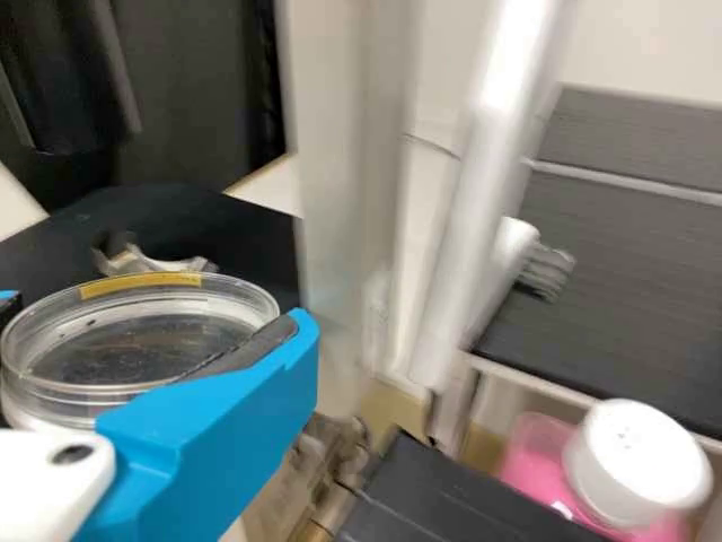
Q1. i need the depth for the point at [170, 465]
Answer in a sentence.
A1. The distance from the camera to the point at [170, 465] is 6.6 cm.

